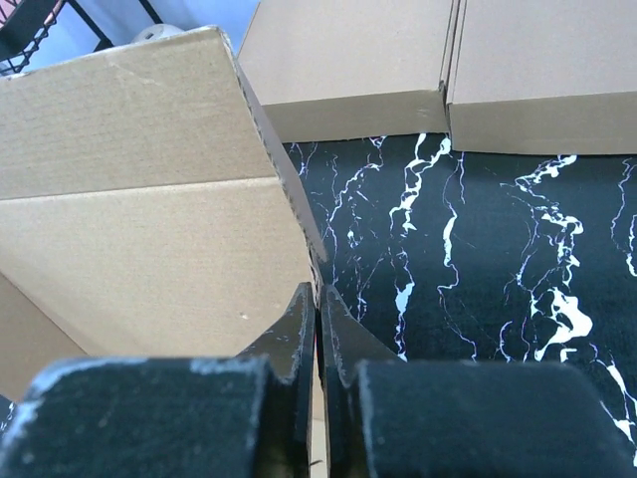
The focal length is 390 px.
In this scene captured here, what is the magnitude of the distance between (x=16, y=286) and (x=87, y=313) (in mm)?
56

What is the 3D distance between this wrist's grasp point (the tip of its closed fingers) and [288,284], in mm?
40

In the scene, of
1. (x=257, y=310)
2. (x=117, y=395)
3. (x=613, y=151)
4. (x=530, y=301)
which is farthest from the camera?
(x=613, y=151)

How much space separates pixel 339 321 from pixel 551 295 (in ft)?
0.86

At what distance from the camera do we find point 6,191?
201 mm

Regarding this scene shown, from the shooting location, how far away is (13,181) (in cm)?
19.3

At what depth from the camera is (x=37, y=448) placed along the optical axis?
30 mm

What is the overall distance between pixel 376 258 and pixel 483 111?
15.7cm

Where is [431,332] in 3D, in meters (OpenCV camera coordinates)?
(0.090, 0.073, 0.320)

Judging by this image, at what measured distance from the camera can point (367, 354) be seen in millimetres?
82

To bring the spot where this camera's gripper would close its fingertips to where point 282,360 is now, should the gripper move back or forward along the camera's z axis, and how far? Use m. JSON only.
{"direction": "back", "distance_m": 0.071}

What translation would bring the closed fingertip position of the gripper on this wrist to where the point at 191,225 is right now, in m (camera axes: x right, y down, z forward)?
(-0.058, -0.028, 0.030)

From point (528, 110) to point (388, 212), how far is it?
0.15m

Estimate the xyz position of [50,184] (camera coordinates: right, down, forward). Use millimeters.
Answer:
(-132, -28, 187)

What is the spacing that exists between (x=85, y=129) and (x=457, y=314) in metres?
0.28

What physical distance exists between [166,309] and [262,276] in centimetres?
8.1

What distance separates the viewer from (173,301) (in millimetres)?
224

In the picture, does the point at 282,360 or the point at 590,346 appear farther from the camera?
the point at 590,346

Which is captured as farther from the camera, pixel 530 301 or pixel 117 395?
pixel 530 301

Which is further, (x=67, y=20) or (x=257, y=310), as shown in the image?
(x=67, y=20)

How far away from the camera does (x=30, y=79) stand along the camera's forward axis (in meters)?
0.14

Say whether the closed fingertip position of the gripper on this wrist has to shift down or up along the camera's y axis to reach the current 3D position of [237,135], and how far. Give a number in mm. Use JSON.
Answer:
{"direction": "up", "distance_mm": 58}

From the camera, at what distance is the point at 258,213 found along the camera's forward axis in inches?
6.40

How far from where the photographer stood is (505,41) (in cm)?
34.0

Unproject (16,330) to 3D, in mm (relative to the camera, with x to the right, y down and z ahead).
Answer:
(-217, 61, 273)

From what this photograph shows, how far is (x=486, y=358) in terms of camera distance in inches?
11.71

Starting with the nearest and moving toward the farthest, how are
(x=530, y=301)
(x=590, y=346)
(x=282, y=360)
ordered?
(x=282, y=360)
(x=590, y=346)
(x=530, y=301)
